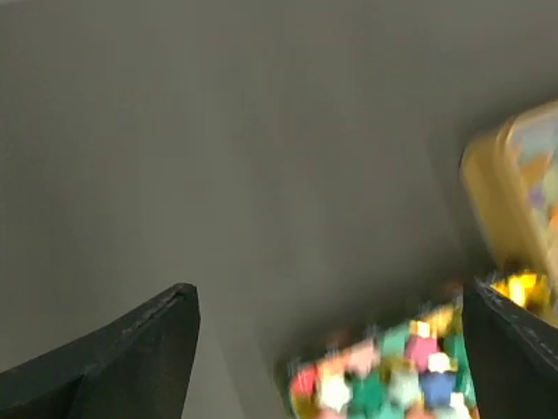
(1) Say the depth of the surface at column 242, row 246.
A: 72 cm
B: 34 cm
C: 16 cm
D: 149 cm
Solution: B
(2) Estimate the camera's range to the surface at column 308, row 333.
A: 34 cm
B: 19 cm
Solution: A
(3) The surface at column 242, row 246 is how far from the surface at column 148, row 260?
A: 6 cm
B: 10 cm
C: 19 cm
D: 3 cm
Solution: A
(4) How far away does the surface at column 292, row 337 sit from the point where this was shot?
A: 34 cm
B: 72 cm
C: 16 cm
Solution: A
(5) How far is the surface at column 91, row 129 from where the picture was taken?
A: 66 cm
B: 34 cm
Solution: B
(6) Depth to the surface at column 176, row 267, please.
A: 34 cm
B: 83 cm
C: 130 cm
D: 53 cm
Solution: A
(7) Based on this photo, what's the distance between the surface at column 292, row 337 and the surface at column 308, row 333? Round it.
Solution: 1 cm
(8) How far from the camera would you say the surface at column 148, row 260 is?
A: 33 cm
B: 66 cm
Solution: A
